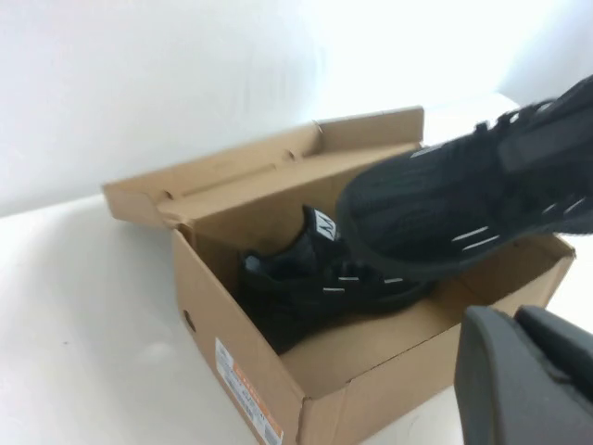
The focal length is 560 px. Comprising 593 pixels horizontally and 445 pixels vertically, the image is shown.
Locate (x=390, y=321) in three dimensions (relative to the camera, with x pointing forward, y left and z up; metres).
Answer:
(0.612, -0.106, -0.094)

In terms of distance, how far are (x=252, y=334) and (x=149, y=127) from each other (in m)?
0.391

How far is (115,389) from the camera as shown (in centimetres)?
51.9

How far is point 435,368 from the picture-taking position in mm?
492

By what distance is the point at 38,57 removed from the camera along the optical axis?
589mm

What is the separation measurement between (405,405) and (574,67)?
0.935 metres

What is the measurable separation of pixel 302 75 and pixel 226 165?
0.564ft

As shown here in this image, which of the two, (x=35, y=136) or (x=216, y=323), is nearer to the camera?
(x=216, y=323)

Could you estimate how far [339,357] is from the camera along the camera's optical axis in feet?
1.865

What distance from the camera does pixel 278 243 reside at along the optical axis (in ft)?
1.939

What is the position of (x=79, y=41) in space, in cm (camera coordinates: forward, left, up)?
(60.1, 22.6, 20.6)

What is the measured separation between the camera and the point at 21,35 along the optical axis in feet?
1.861

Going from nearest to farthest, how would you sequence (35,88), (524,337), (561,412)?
1. (561,412)
2. (524,337)
3. (35,88)

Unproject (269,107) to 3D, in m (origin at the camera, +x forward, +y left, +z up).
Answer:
(0.796, 0.033, 0.182)

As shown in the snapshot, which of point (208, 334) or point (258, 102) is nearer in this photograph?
point (208, 334)

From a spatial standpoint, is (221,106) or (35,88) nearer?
(35,88)

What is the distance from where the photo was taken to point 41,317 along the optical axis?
572mm

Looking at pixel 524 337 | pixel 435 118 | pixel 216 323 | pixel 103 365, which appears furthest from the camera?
pixel 435 118

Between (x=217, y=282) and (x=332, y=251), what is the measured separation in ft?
0.459

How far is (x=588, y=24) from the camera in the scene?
107.9 cm

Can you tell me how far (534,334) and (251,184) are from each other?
22.22 inches

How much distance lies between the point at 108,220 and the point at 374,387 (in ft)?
1.352

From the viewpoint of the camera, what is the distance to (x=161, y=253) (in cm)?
65.9
